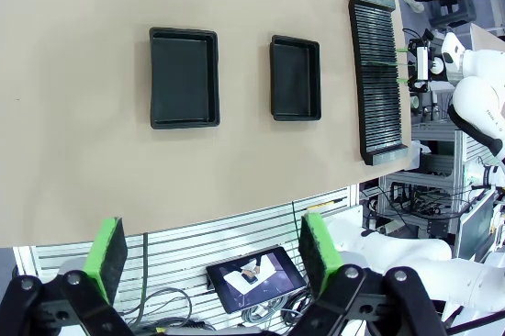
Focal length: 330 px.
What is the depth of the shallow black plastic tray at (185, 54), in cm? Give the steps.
True size ≈ 12.7 cm
Edges: (153, 78), (217, 77)
Size in pixels = √((217 - 153)² + (78 - 77)²) = 64 px
Depth = focal length · true size / size in pixels = 330 · 12.7 / 64 = 65.5 cm
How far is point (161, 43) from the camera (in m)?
0.632
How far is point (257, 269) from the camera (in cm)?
83.9
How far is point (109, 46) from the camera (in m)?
0.593
